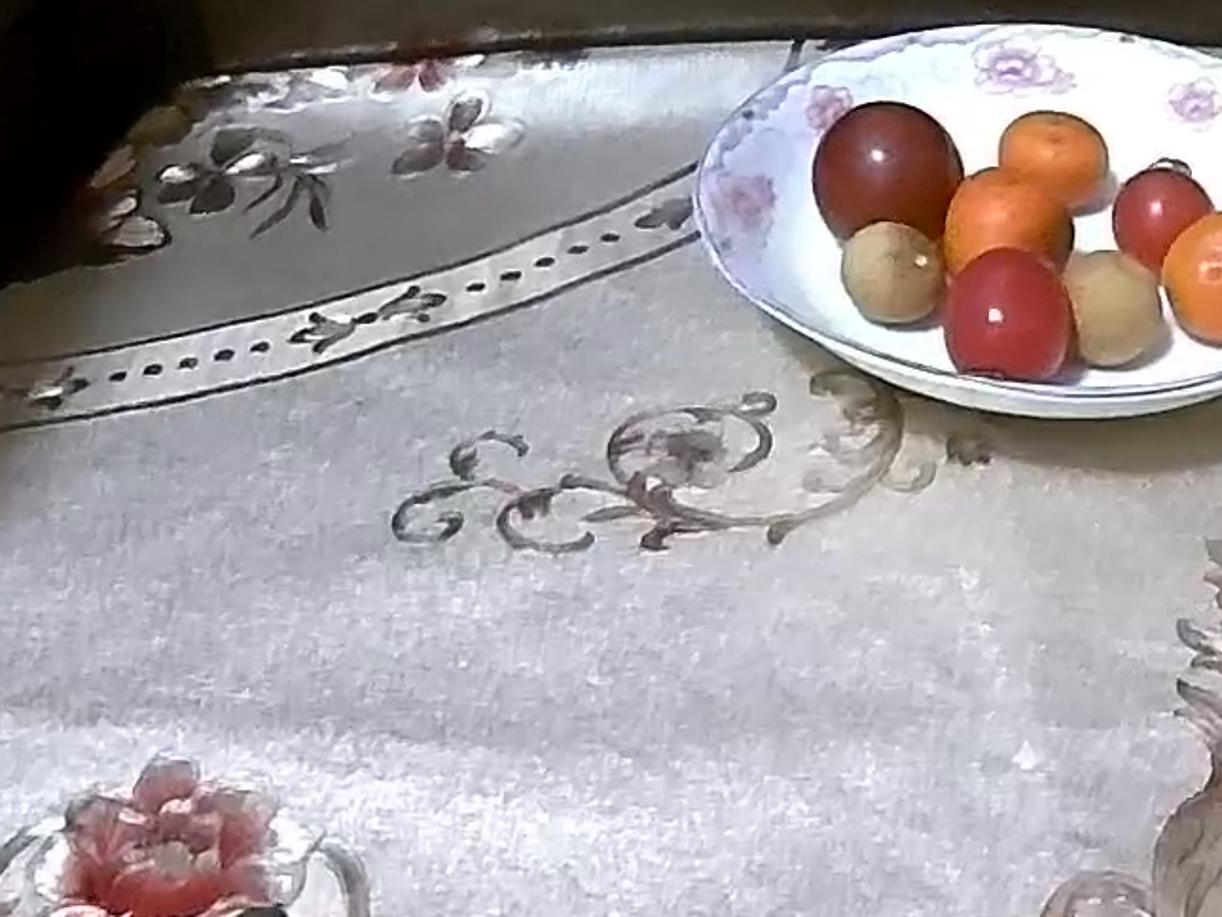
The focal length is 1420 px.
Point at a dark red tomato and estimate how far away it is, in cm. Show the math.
Location: (1008, 324)
Opposite edges: (944, 315), (1069, 315)
Span in the image = 1069 − 944 = 125 px
Physical span ≈ 2.9 cm
Depth = focal length × physical span / span in the image = 1420 × 2.9 / 125 = 32.9 cm
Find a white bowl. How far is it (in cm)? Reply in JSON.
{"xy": [1156, 103], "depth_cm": 39.8}
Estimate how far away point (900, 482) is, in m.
0.322
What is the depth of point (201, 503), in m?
0.323
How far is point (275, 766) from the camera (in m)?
0.268
